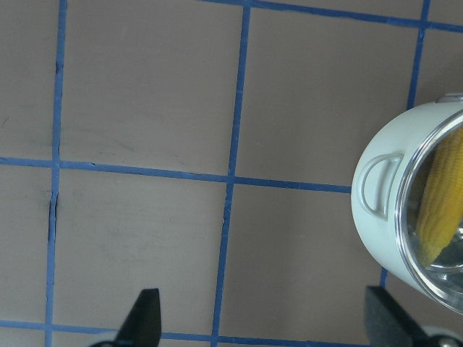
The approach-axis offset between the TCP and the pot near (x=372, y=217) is 22 cm.
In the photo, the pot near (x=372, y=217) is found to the right of the gripper.
